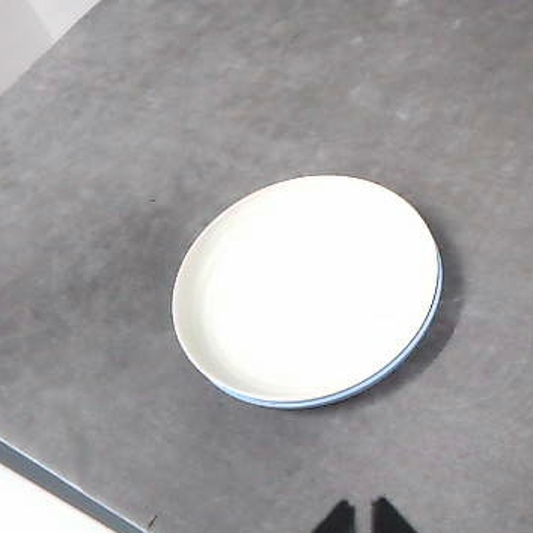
The breadth of the white plate at x=306, y=288 is about 20cm.
Along the camera's viewing axis, the white plate at x=306, y=288 is 53cm out.
